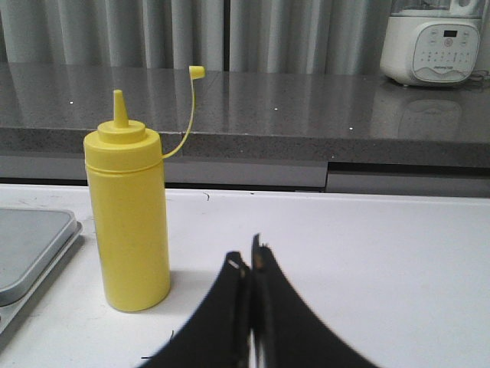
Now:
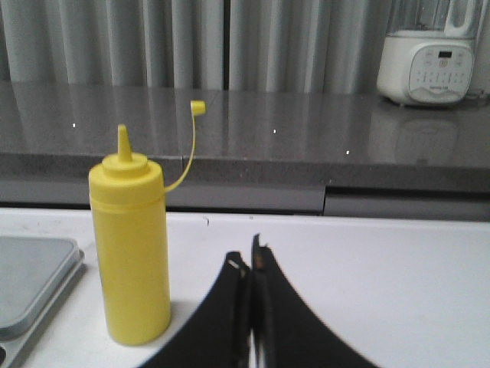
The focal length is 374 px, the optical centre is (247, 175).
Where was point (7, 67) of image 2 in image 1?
[4, 48]
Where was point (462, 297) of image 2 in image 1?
[466, 270]
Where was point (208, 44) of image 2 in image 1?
[208, 24]
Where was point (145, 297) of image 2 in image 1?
[143, 264]
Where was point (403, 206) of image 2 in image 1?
[407, 183]
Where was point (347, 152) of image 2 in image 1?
[351, 128]
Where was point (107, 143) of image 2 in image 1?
[105, 119]
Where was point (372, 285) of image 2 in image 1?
[375, 258]
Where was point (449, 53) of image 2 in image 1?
[454, 32]
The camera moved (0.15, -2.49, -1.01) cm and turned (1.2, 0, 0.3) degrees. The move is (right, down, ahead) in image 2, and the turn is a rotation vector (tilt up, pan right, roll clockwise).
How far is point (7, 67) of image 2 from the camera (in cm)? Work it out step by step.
Match in image 1: (4, 48)
Lens distortion: small
With the camera's turn undone = (4, 48) rotated by (-1.2, 0, -0.3) degrees = (5, 58)
Disparity in y = 58 - 67 = -9 px, too small to triangulate
Depth ≈ 112.8 cm
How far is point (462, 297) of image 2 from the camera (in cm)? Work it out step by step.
Match in image 1: (466, 270)
Lens distortion: small
With the camera's turn undone = (466, 270) rotated by (-1.2, 0, -0.3) degrees = (468, 277)
Disparity in y = 277 - 297 = -20 px
Pixels from centre = 277 - 175 = 102 px
Depth = (focal length · move down - pixels from centre · move ahead) / disparity = (374 · (-2.49) - 102 · (-1.01)) / (-20) = (-931.26 - (-103.02)) / (-20) = -828.24 / (-20) = 41.4 cm
